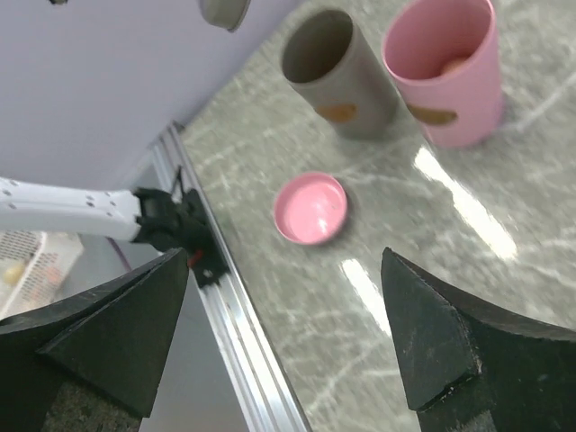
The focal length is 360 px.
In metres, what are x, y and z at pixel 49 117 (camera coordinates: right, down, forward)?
(-0.471, -0.186, 0.673)

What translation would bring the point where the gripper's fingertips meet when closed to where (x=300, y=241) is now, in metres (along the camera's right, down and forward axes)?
(0.013, 0.022, 0.366)

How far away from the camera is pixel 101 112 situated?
710 mm

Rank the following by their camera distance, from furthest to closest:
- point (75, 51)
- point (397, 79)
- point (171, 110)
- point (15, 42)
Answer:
point (171, 110) → point (75, 51) → point (15, 42) → point (397, 79)

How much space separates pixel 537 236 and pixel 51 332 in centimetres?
44.7

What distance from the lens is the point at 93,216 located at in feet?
1.598

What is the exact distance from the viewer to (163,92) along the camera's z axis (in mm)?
738

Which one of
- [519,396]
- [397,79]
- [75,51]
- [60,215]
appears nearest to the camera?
[519,396]

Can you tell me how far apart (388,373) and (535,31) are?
463mm

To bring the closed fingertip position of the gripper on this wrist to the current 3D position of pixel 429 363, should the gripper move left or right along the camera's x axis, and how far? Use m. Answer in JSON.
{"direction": "right", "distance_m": 0.042}

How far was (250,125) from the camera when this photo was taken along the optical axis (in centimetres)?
67.1

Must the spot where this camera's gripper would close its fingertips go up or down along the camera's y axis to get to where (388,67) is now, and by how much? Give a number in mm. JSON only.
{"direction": "up", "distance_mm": 168}

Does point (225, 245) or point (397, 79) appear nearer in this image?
point (397, 79)

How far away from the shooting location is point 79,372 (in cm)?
7.6

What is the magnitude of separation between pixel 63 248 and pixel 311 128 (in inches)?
26.34

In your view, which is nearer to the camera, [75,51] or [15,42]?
[15,42]

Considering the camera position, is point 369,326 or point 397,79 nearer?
point 397,79

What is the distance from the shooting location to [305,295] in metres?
0.519

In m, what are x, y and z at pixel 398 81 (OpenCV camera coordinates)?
(0.104, -0.133, 0.353)

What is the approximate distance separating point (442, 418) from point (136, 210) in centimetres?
52.7

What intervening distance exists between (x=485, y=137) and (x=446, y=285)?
0.406m

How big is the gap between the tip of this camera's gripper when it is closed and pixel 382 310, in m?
0.345

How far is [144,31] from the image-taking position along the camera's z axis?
0.632 metres

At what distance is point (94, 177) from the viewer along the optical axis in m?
0.820

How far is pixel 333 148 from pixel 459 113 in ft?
0.698

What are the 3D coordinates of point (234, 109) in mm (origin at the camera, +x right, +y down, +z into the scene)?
(-121, -210, 707)

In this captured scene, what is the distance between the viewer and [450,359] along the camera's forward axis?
0.082m
